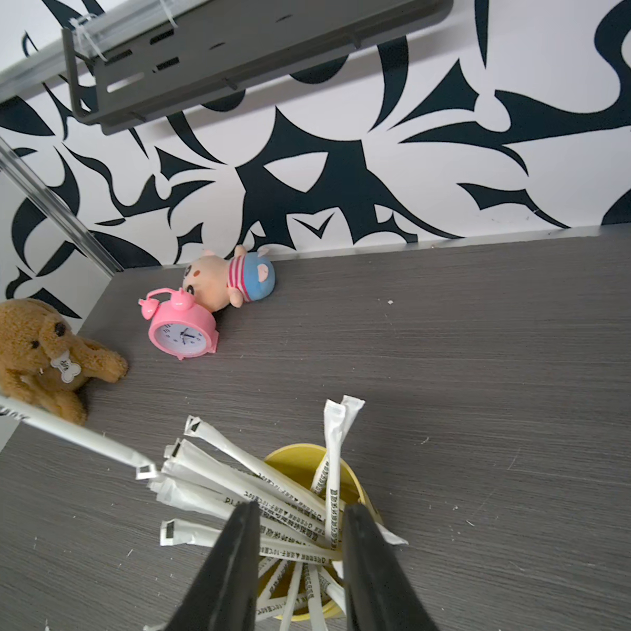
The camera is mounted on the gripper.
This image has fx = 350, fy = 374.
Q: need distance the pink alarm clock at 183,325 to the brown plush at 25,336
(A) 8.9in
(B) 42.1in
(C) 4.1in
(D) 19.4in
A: (A)
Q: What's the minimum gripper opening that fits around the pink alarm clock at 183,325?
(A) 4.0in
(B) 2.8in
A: (A)
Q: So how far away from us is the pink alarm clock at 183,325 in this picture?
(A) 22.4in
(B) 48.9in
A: (A)
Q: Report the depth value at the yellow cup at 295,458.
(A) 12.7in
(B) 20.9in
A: (A)
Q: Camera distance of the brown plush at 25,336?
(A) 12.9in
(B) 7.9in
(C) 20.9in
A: (C)
